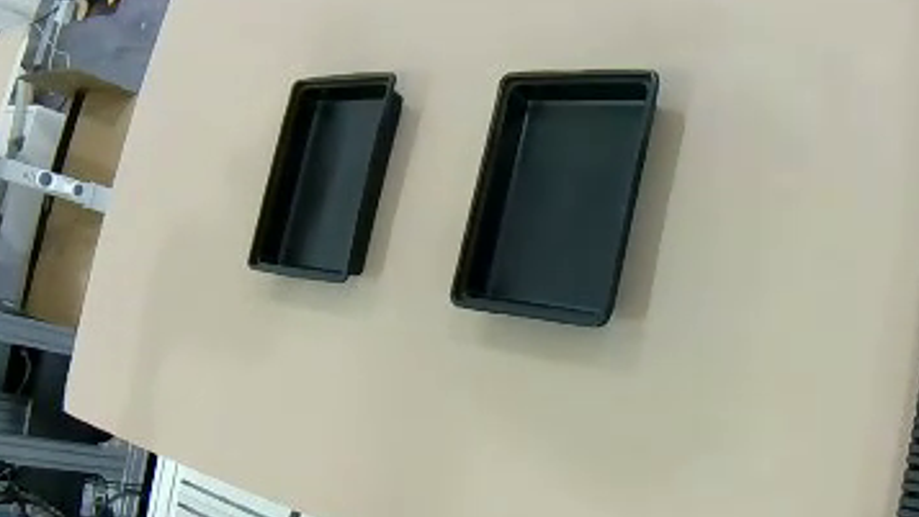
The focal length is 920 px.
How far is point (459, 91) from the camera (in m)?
0.776
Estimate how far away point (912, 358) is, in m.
0.544
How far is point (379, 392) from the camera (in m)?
0.755
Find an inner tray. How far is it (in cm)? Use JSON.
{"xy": [330, 160], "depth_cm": 84.1}
